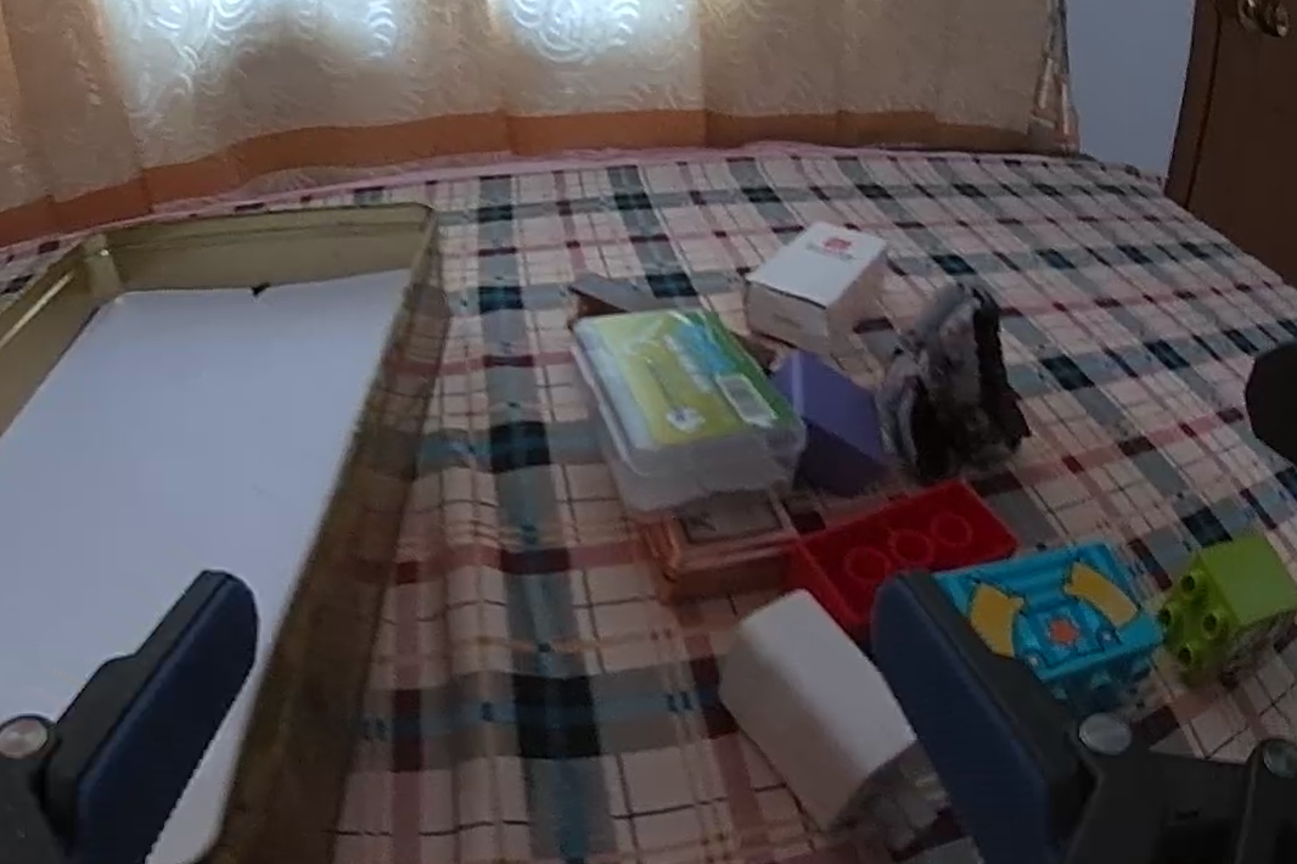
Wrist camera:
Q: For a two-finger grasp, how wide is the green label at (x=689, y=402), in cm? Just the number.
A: 5
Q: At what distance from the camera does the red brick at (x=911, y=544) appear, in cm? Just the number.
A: 19
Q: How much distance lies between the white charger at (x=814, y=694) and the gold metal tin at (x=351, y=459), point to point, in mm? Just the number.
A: 124
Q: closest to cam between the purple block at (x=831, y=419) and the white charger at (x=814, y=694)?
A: white charger
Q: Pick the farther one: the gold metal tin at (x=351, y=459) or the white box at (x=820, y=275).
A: white box
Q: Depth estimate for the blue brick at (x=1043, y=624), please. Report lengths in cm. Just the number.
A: 15
